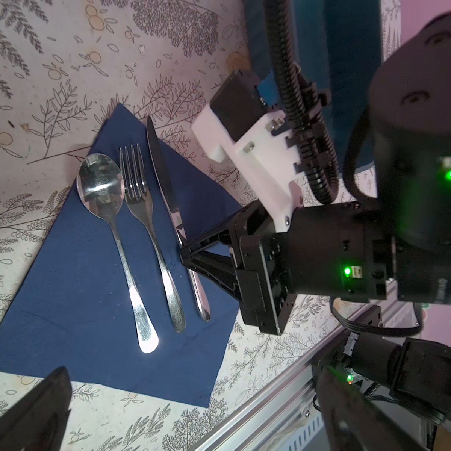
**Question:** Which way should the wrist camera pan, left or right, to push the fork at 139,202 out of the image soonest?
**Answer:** Right.

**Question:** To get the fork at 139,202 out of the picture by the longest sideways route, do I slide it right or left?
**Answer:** Right.

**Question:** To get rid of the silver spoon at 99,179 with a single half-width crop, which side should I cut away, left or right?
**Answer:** Left.

